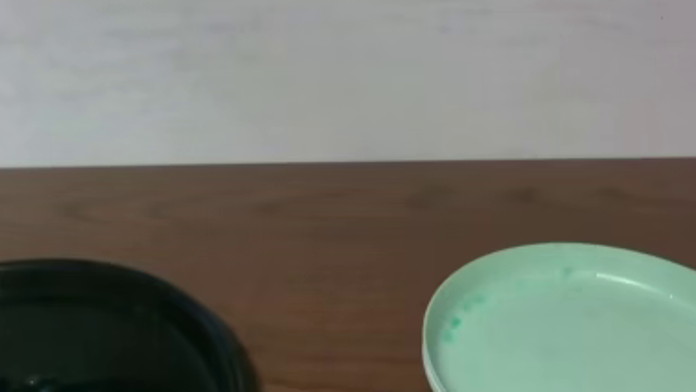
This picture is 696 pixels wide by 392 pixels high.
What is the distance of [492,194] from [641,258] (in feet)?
0.583

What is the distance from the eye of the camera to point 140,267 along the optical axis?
17.79 inches

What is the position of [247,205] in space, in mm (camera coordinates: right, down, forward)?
(-92, 9, 542)

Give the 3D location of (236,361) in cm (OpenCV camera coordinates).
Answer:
(-6.5, 9.7, 33.8)

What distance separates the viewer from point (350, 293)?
0.418m

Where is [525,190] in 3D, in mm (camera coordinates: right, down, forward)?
(157, -4, 556)

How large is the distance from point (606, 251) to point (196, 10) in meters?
0.398

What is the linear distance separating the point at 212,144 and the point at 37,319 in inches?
10.73

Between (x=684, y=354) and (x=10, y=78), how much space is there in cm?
62.5

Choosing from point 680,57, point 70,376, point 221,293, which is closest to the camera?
point 70,376

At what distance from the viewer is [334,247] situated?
0.475m

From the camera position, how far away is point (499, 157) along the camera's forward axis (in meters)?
0.613

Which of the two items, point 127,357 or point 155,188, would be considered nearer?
point 127,357

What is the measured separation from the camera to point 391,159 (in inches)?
24.27

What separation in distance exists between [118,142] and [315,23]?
24.2 centimetres

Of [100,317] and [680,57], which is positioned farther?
[680,57]

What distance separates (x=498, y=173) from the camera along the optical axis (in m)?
0.586

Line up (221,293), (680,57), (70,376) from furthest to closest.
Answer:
(680,57), (221,293), (70,376)

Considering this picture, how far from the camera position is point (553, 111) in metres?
0.589

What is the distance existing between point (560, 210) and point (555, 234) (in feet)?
0.136

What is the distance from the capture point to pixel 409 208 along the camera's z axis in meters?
0.530

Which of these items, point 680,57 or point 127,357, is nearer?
point 127,357

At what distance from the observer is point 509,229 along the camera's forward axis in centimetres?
49.2
